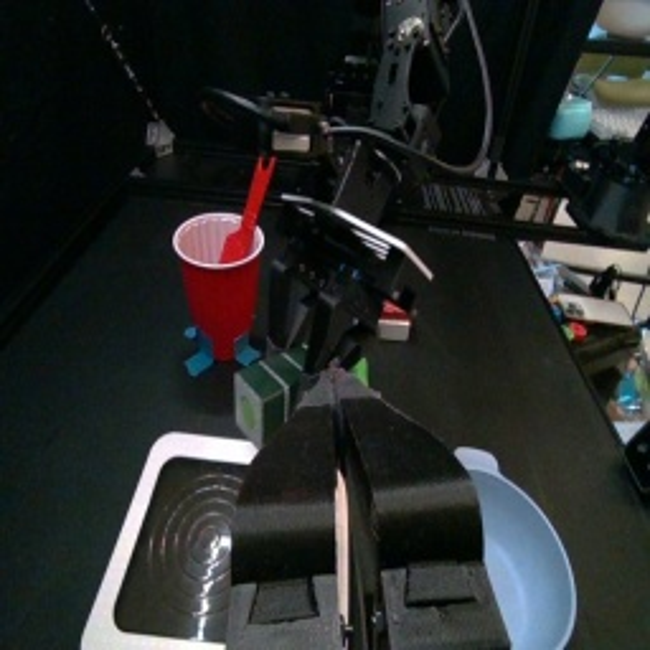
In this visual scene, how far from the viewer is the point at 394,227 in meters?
0.779

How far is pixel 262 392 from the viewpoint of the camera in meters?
0.303

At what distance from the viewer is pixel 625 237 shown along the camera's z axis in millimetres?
737
